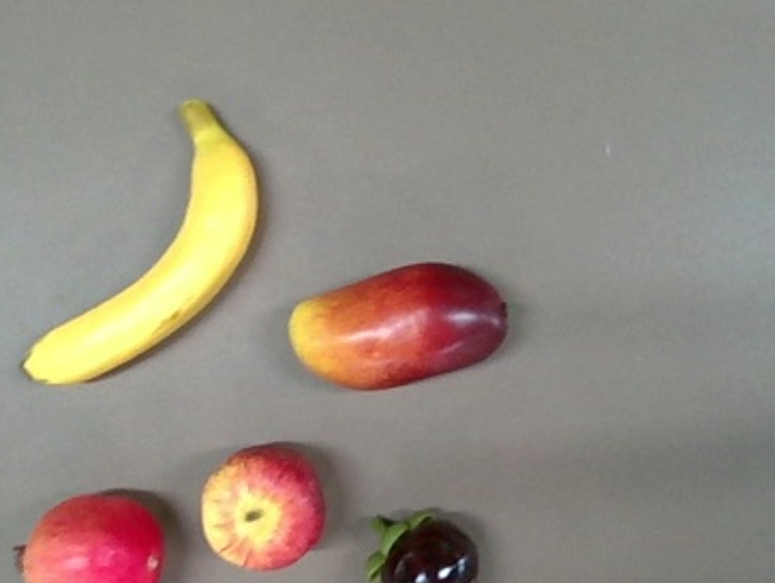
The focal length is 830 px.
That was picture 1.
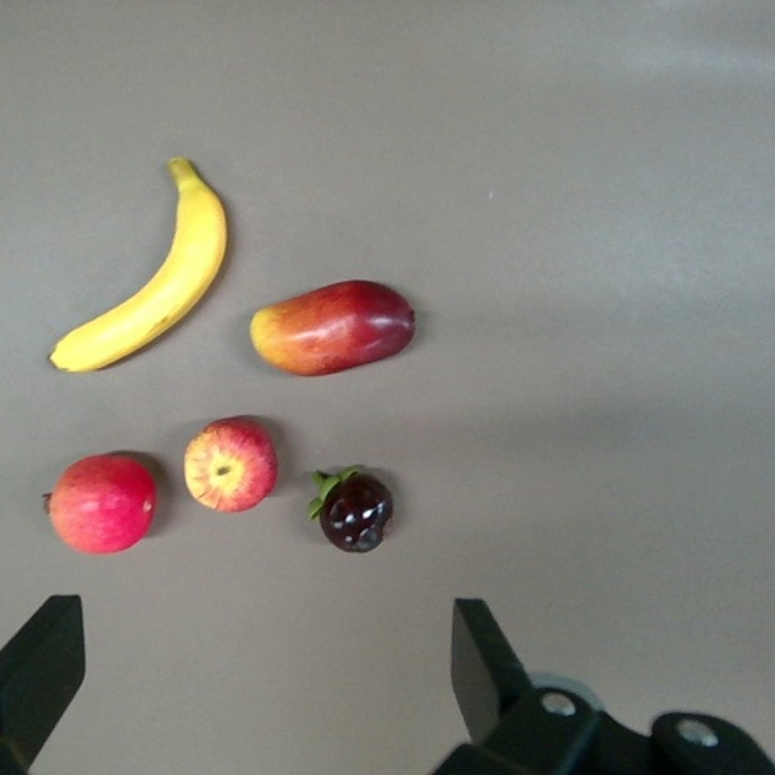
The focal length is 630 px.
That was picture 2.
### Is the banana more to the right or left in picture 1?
left

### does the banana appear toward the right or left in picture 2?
left

